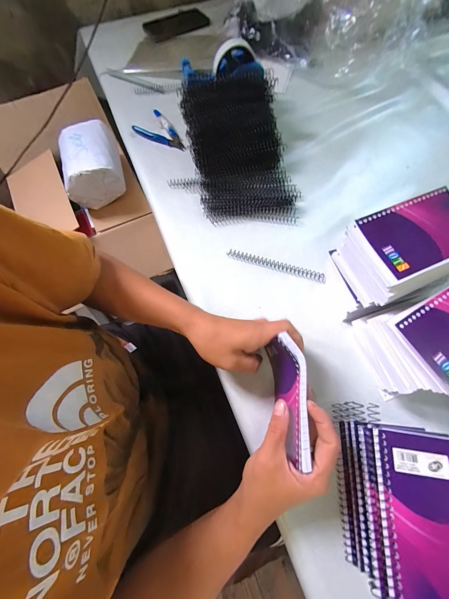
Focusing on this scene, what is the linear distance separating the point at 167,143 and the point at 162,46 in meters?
0.361

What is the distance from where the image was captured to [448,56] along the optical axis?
1.844 ft

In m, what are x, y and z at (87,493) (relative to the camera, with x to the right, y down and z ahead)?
(-0.123, 0.174, 0.206)

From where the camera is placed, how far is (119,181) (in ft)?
1.705

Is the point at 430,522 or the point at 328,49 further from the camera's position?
the point at 328,49

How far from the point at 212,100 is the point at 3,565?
57.0cm

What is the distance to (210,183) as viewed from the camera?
41.5 centimetres

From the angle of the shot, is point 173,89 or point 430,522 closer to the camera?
point 430,522

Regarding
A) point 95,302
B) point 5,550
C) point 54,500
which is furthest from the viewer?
point 95,302

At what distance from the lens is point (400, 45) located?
404mm

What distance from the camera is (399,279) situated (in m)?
0.233

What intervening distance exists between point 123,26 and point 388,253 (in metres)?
0.900

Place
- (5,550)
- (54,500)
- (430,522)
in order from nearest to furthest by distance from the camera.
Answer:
(5,550)
(54,500)
(430,522)

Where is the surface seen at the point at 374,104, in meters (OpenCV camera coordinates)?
(0.333, -0.433, 0.511)

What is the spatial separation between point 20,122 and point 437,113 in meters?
1.001

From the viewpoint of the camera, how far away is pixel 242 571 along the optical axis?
2.342 ft

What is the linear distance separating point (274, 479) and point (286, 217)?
36.6 centimetres

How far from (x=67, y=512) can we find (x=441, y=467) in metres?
0.333

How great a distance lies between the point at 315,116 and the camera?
19.71 inches

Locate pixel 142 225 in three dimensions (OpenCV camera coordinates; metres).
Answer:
(-0.195, -0.176, 0.547)

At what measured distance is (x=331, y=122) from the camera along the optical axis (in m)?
0.494

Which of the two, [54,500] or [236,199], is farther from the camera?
[236,199]

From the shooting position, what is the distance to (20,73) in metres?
0.696
